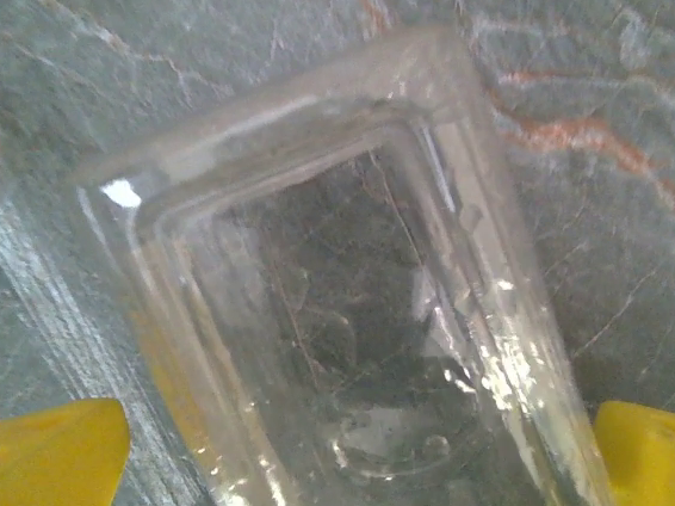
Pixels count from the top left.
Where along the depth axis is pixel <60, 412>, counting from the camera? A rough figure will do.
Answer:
9 cm
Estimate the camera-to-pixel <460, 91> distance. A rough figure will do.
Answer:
11 cm
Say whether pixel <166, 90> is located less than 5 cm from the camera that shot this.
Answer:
nope
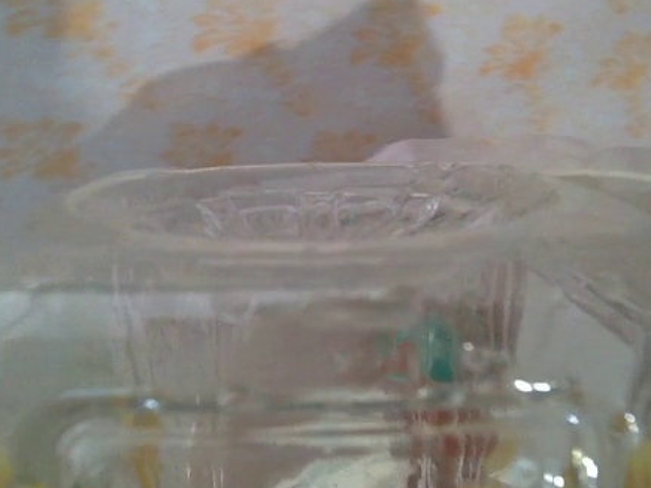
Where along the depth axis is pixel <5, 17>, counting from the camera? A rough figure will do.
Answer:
29 cm
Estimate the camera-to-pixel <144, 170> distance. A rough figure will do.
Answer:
37 cm
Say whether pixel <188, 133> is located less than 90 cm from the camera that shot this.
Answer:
yep
